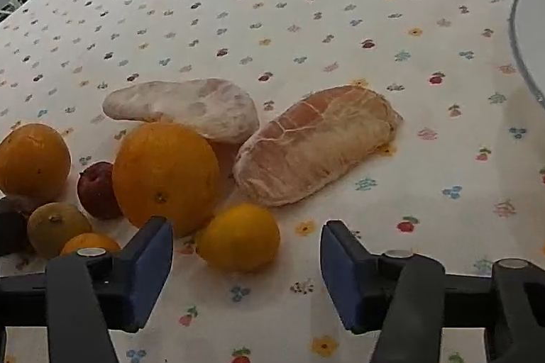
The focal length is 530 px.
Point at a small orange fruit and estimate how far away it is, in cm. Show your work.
Position in the image: (164, 171)
Edge pixels: (114, 164), (218, 190)
Size in the image = sqrt((218 - 114)**2 + (190 - 164)**2) = 107 px
Physical size ~ 4.0 cm
Distance = focal length * physical size / size in the image = 530 * 4.0 / 107 = 19.8 cm
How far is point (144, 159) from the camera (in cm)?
18.8
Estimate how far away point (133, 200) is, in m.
0.19
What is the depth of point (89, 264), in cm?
9.1
